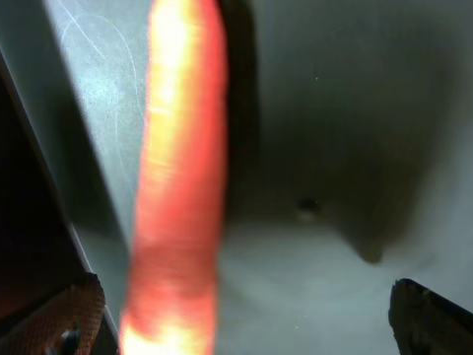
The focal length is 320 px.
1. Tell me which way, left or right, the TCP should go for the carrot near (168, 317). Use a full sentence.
Relative to my fingers, the carrot is on my left.
